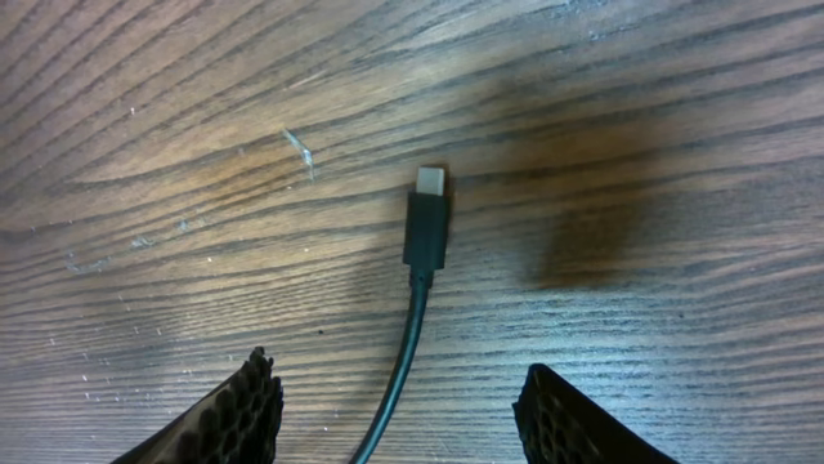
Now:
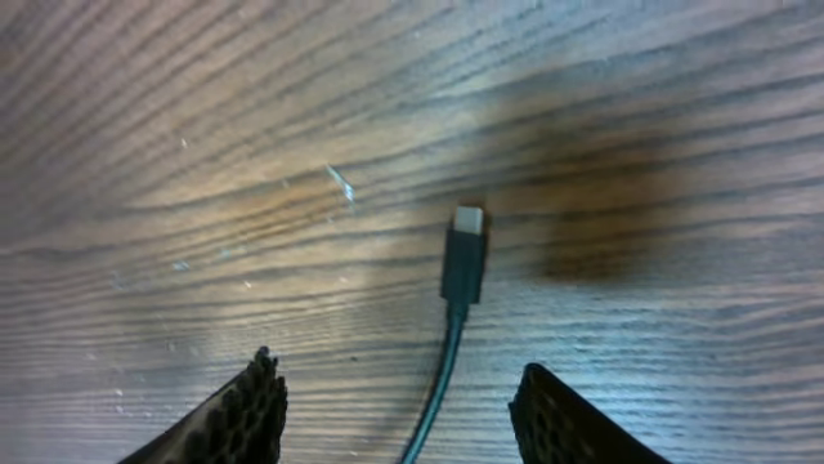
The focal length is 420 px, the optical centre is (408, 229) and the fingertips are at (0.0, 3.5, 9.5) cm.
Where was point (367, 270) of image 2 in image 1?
[330, 238]
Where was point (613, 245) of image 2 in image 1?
[580, 203]
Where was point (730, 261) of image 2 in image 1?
[698, 215]
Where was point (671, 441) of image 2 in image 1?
[640, 402]
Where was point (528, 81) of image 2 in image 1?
[488, 30]
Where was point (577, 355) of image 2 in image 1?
[546, 319]
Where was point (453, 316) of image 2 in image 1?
[416, 283]
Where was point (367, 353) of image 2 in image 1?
[334, 326]
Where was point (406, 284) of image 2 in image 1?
[369, 252]
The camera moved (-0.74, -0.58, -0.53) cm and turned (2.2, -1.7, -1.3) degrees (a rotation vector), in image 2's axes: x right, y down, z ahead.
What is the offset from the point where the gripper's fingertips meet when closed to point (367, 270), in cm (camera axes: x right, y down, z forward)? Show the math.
Match in image 1: (330, 238)
Lens distortion: small
Corrected for the turn = (330, 238) rotated by (-2.2, 1.7, 1.3) degrees = (342, 252)
Disparity in x = 342 - 367 = -25 px
Pixels from centre = 342 - 408 = -66 px
Depth = (focal length * move right - pixels from centre * move ahead) / disparity = (420 * (-0.74) - (-66) * (-0.53)) / (-25) = (-310.8 - 34.98) / (-25) = -345.78 / (-25) = 13.8 cm
Right of the camera = (x - centre x) * depth / focal length = (367 - 408) * 13.8 / 420 = -1.3 cm
Down from the camera = (y - centre y) * depth / focal length = (270 - 229) * 13.8 / 420 = 1.3 cm
Offset = (right, down, depth) - fingertips = (-1.3, 1.3, 13.8) - (0.0, 3.5, 9.5) = (-1.3, -2.2, 4.3) cm
Between the fingers? no
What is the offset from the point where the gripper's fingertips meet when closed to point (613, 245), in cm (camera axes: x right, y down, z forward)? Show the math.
Match in image 1: (580, 203)
Lens distortion: small
Corrected for the turn = (580, 203) rotated by (-2.2, 1.7, 1.3) degrees = (595, 223)
Disparity in y = 223 - 245 = -22 px
Pixels from centre = 223 - 229 = -6 px
Depth = (focal length * move down - pixels from centre * move ahead) / disparity = (420 * (-0.58) - (-6) * (-0.53)) / (-22) = (-243.6 - 3.18) / (-22) = -246.78 / (-22) = 11.2 cm
Right of the camera = (x - centre x) * depth / focal length = (613 - 408) * 11.2 / 420 = 5.5 cm
Down from the camera = (y - centre y) * depth / focal length = (245 - 229) * 11.2 / 420 = 0.4 cm
Offset = (right, down, depth) - fingertips = (5.5, 0.4, 11.2) - (0.0, 3.5, 9.5) = (5.5, -3.1, 1.7) cm
Between the fingers? no
